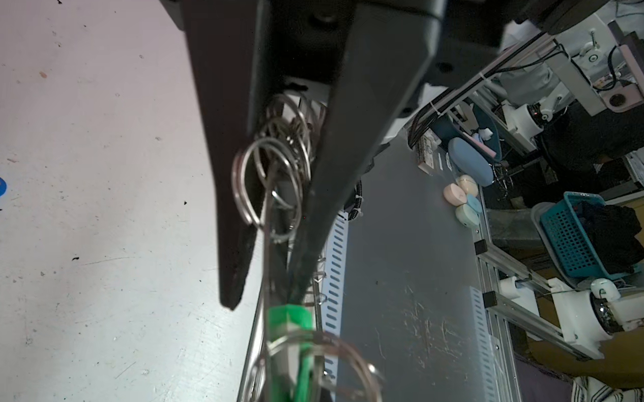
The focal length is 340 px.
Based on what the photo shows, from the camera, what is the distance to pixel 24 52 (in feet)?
1.182

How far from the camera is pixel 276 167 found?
87 mm

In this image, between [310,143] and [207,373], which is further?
[207,373]

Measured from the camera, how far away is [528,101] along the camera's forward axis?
1304 mm

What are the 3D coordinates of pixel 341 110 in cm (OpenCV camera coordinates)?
(0.4, -2.0, 8.1)

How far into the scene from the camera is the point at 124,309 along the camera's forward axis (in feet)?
1.071

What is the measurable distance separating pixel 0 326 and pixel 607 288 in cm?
112.5

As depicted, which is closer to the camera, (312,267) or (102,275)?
(312,267)

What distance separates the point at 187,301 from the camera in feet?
1.211

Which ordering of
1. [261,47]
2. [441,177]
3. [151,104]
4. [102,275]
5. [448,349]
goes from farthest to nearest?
[441,177] → [448,349] → [151,104] → [102,275] → [261,47]

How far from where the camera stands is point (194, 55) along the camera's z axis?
78 millimetres

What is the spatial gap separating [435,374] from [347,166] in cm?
58.0

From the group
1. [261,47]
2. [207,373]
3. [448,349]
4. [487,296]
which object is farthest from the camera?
[487,296]

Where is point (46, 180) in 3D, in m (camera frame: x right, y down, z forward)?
(-0.284, -0.020, 0.326)

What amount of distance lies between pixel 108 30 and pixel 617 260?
1.397 metres

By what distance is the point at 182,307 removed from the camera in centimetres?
36.3

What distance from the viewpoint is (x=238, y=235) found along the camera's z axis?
0.295 ft

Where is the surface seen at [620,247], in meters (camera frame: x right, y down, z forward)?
(0.903, 0.135, 1.130)

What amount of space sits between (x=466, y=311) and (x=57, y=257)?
0.676 metres

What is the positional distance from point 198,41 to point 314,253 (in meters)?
0.056

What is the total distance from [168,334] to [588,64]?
2.755 feet

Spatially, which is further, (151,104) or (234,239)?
(151,104)

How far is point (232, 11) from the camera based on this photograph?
2.95 inches
